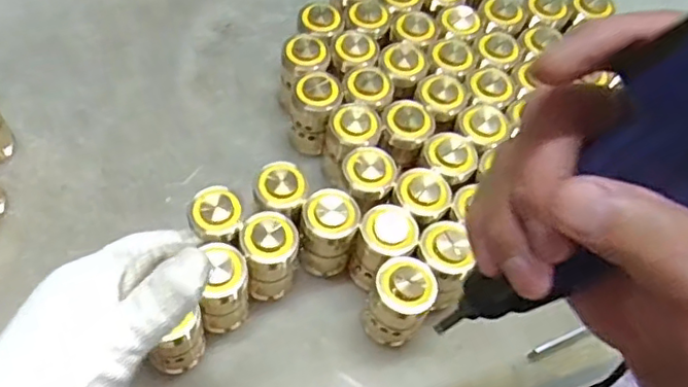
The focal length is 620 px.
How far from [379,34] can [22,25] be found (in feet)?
1.06

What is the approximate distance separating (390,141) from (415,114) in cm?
2.7

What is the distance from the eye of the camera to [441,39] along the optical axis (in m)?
0.52

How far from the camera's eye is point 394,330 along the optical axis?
0.41 metres

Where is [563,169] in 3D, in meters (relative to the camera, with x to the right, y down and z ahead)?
(0.071, -0.008, 0.212)

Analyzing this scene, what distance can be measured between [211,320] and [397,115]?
0.20 meters

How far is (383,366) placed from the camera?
42.6cm

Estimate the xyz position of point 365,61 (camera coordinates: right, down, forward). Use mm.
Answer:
(16, -105, 495)

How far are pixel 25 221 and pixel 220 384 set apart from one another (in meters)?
0.20

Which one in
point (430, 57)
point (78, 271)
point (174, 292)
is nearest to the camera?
point (174, 292)

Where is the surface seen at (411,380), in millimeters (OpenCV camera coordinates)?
(44, 126, 425)

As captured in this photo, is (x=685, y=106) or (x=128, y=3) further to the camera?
(x=128, y=3)

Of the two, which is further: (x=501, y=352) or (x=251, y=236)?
(x=501, y=352)

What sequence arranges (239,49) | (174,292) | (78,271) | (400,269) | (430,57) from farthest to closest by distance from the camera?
(239,49) > (430,57) > (400,269) > (78,271) > (174,292)

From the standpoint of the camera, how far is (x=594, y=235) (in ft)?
0.62

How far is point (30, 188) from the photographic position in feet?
1.50

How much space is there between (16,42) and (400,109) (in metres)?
0.34

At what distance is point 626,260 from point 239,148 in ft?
1.17

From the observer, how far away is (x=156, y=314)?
0.945 ft

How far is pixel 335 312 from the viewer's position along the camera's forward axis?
1.459 feet

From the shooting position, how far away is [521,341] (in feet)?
1.44

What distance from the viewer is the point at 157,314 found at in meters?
0.29

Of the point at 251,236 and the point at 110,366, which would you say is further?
the point at 251,236
